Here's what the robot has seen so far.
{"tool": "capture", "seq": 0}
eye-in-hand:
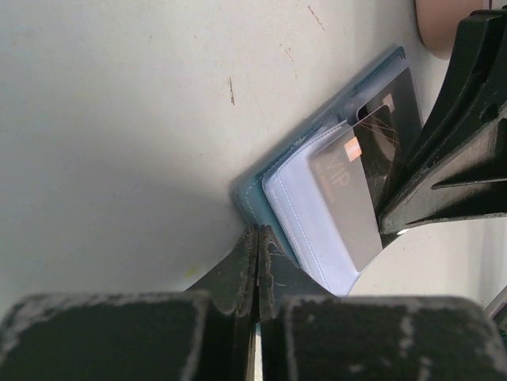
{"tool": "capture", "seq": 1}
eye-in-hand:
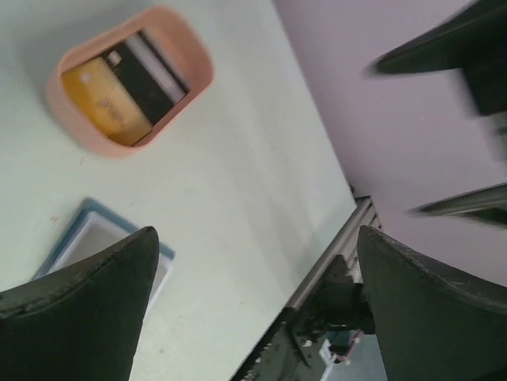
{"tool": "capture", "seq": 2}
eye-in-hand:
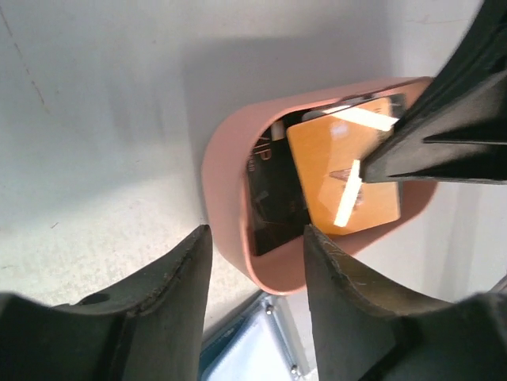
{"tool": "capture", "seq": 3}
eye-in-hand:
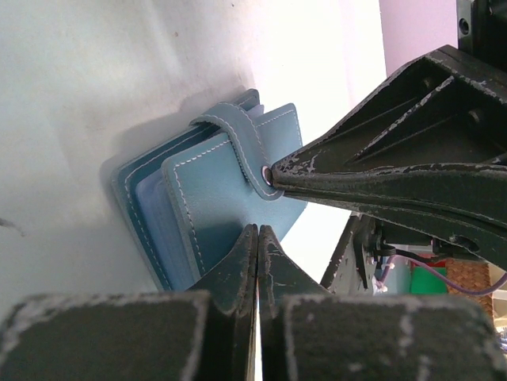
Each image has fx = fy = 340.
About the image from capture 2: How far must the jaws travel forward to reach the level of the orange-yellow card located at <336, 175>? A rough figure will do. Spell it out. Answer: five centimetres
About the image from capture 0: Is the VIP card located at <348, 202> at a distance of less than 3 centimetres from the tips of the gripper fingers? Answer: nope
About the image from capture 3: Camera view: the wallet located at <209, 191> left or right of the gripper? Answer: left
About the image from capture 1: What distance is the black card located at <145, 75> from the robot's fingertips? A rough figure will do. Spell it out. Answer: thirty centimetres
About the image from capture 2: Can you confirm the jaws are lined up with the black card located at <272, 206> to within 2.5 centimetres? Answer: nope
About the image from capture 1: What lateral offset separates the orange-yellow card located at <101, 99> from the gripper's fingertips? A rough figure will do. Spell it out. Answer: left by fifteen centimetres
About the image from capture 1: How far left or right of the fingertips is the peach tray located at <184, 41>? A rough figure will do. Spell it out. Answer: left by nine centimetres
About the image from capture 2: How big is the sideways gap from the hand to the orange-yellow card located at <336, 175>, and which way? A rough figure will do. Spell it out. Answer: right by four centimetres
